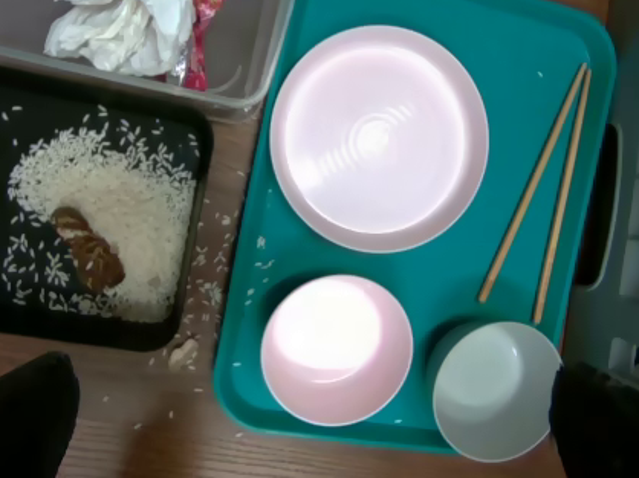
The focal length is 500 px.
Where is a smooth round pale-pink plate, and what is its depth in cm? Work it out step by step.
Position in the image: (378, 121)
Edges: (301, 61), (458, 217)
Span in the image = sqrt((458 - 301)**2 + (217 - 61)**2) = 221 px
Real span ~ 18.6 cm
Depth = focal length * real span / span in the image = 500 * 18.6 / 221 = 42.1 cm
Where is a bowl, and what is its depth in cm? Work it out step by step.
Position in the image: (337, 345)
Edges: (337, 275), (337, 425)
Span in the image = 425 - 275 = 150 px
Real span ~ 11.8 cm
Depth = focal length * real span / span in the image = 500 * 11.8 / 150 = 39.3 cm
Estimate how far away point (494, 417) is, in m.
0.450
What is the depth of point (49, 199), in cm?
38.0
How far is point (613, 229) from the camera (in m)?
0.435
